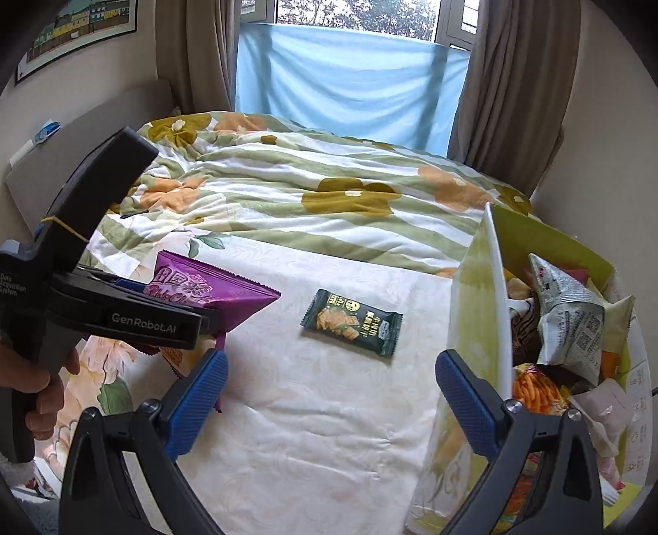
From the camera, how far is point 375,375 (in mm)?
214

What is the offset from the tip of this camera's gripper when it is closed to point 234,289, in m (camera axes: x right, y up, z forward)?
(-0.076, 0.029, 0.060)

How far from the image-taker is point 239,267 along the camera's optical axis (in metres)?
0.279

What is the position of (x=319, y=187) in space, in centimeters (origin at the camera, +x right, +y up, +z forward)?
(-3.1, 27.6, 71.2)

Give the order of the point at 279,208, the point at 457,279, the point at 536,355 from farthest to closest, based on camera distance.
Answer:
the point at 279,208
the point at 457,279
the point at 536,355

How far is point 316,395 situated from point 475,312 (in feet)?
0.490

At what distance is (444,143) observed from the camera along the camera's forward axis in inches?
44.57

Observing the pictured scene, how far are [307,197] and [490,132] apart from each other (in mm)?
961

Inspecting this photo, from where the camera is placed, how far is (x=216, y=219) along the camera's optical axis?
59.4 centimetres

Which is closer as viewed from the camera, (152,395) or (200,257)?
(152,395)

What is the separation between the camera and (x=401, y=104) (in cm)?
102.8

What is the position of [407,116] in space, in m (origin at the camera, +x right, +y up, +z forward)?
(0.405, 0.853, 1.069)

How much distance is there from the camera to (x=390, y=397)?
0.202m

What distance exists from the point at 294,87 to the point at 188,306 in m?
1.374

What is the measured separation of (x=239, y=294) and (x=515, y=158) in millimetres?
1406

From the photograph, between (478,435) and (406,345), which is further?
(406,345)

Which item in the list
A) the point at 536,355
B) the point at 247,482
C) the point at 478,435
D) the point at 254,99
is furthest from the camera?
the point at 254,99

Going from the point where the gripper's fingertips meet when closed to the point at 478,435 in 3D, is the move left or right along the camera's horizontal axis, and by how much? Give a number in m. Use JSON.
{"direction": "right", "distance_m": 0.051}

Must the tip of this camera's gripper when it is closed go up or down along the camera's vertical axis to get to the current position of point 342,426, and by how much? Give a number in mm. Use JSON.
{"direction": "down", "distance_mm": 85}

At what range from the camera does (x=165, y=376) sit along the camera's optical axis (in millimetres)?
194

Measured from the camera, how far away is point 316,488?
0.151 m

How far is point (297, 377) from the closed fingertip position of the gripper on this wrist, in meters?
0.099

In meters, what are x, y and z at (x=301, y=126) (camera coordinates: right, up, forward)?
(-0.140, 0.752, 1.067)

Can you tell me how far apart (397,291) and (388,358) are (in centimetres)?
8.1

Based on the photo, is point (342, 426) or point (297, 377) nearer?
point (342, 426)

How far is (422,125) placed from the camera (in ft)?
3.568

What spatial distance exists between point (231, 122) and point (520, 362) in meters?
1.224
